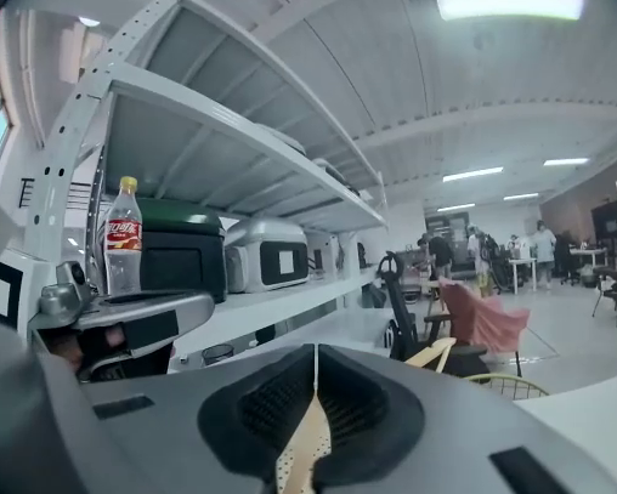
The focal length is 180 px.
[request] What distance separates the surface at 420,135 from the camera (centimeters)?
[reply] 203.0 centimeters.
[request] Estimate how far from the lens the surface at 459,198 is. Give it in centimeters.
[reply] 400.9 centimeters.
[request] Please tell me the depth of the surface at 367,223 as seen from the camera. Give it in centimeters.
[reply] 153.2 centimeters.
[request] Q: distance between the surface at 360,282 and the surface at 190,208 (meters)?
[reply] 0.714 meters.
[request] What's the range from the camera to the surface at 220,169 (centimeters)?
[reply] 55.6 centimeters.
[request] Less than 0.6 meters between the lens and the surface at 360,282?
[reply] No.
